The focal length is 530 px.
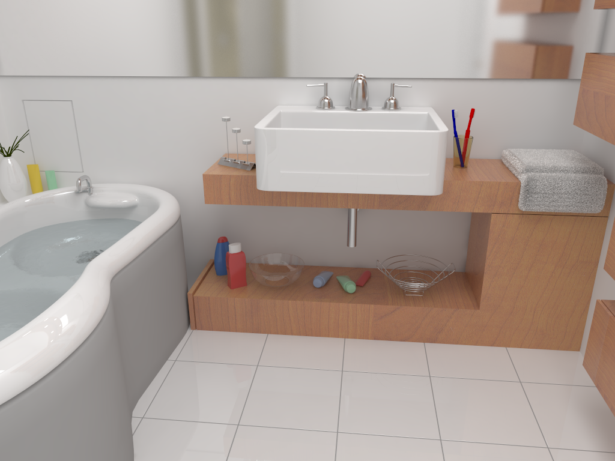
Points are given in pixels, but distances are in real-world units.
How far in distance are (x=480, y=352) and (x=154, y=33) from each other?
189cm

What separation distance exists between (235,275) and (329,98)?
2.81ft

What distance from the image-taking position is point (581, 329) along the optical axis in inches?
84.2

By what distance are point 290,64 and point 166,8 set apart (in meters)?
0.56

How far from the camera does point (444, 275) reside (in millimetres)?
2261

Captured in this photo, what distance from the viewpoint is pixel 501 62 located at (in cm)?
214

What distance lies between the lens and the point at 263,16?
7.12 feet

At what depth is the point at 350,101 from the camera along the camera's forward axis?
216 centimetres

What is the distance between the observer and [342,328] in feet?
7.40

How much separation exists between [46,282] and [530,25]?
2036mm

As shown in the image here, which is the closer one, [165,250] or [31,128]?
[165,250]

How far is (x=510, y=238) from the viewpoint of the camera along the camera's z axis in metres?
2.03

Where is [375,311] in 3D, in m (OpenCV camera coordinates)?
(0.28, 0.34, 2.21)

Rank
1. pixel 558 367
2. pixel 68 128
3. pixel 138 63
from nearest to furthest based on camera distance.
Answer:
1. pixel 558 367
2. pixel 138 63
3. pixel 68 128

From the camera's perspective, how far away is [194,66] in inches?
89.5

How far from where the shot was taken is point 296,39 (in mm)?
2187

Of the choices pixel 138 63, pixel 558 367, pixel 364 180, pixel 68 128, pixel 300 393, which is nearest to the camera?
pixel 364 180

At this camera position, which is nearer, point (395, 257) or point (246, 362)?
point (246, 362)

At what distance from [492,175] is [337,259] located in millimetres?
831

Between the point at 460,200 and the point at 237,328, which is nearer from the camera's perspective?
the point at 460,200

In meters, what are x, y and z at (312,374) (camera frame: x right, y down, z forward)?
(0.02, 0.55, 2.04)

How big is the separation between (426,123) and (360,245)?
0.66 meters

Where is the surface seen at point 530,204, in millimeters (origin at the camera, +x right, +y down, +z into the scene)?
(814, -95, 1943)
